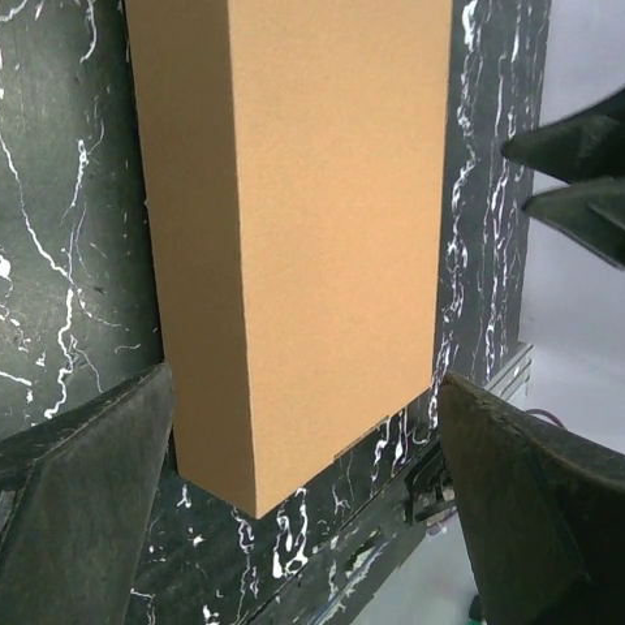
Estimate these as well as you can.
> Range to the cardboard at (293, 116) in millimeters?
about 212 millimetres
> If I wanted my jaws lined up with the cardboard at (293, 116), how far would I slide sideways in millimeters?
left 5 millimetres
